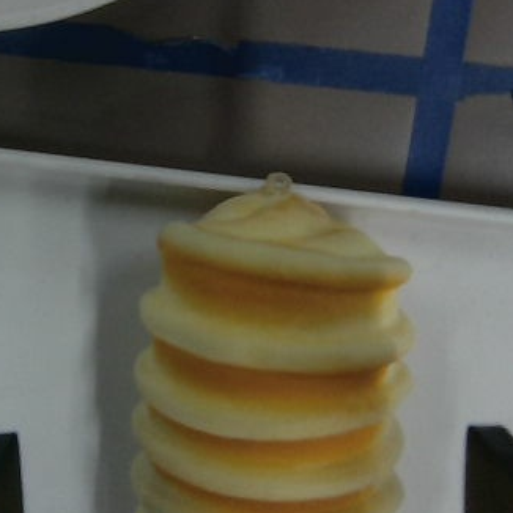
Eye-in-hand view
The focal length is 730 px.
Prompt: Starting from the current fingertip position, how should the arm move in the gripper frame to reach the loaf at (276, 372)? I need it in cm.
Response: 0.7cm right; 1.9cm up; 0.4cm back

